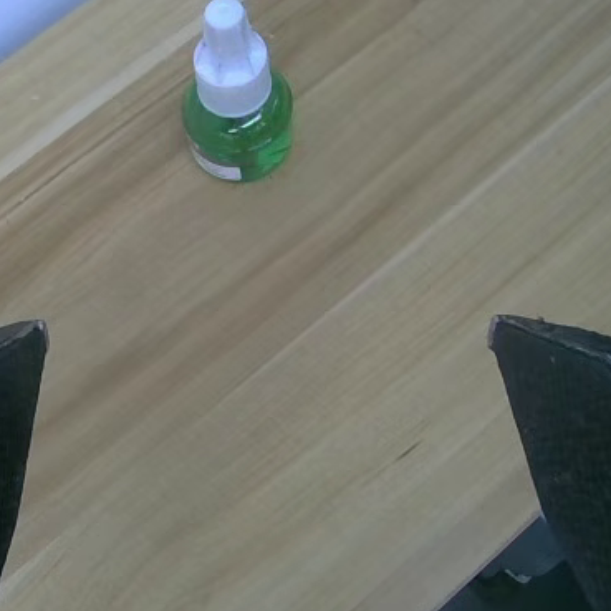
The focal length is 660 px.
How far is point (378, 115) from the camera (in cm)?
27.2
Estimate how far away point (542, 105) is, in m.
0.263
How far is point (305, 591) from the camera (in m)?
0.219
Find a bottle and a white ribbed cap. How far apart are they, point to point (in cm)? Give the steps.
Bottle: at (239, 101), depth ≈ 22.8 cm
White ribbed cap: at (230, 60), depth ≈ 21.2 cm
Offset in the image plane ≈ 1.0 cm
Depth offset = 22.8 - 21.2 = 1.6 cm
Straight-line distance = √(offset in the image plane² + depth offset²) = √(1.0² + 1.6²) = 1.9 cm
